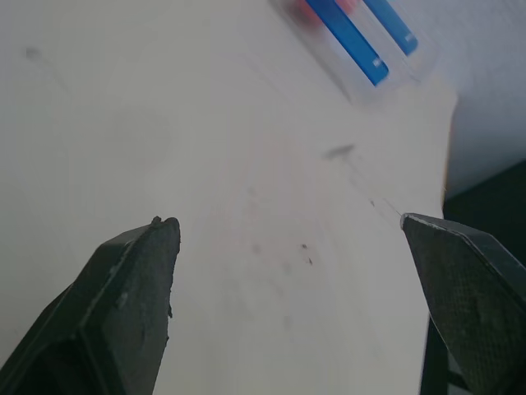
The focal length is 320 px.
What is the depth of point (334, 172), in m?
0.274
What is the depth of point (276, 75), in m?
0.296
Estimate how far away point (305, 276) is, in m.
0.204
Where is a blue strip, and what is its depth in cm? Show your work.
Pixel: (357, 51)
Opposite edges: (340, 44), (357, 30)
Span in the image = √((357 − 340)² + (44 − 30)²) = 22 px
Physical span ≈ 2.4 cm
Distance from the camera = focal length × physical span ÷ span in the image = 320 × 2.4 ÷ 22 = 34.9 cm
